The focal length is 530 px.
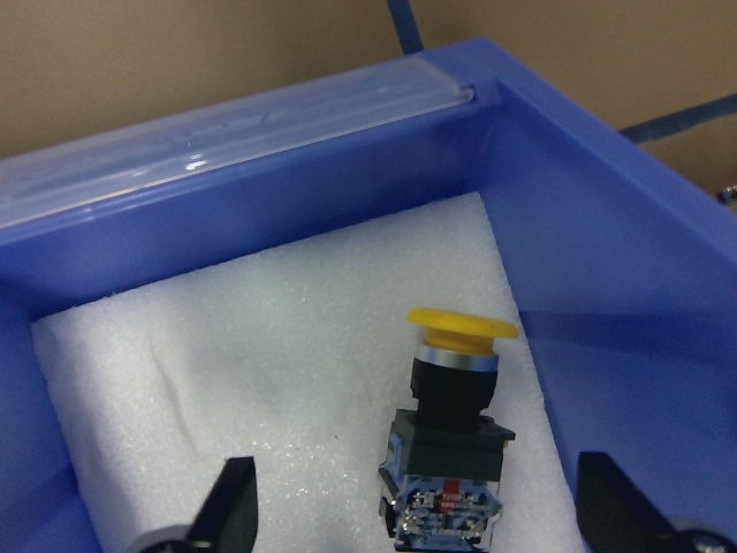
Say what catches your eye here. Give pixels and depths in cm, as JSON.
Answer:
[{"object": "blue plastic bin", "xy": [576, 173], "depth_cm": 14.8}, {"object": "yellow-capped black push-button", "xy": [451, 442], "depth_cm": 17.2}]

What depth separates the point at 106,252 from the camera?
0.562 ft

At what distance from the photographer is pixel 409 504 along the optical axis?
171mm

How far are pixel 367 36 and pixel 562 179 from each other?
131mm

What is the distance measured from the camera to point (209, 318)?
0.193 meters

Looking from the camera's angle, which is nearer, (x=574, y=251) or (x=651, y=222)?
(x=651, y=222)

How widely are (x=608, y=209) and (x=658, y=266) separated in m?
0.020

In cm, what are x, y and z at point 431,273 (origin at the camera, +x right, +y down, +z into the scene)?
(2.3, -0.2, 20.6)

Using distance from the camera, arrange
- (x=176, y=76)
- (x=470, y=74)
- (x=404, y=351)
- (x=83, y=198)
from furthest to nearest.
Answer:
(x=176, y=76) → (x=404, y=351) → (x=470, y=74) → (x=83, y=198)

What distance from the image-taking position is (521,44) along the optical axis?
25.1 centimetres

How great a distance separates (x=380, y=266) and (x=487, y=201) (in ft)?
0.160

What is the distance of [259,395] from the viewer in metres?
0.194

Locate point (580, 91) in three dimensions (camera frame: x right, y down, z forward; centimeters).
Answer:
(10.0, -8.9, 25.5)

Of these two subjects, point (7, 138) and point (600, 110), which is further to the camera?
point (600, 110)

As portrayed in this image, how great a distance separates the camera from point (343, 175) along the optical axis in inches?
7.06

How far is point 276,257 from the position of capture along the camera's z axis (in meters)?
0.198

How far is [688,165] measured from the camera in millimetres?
263

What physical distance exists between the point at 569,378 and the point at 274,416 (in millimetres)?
106
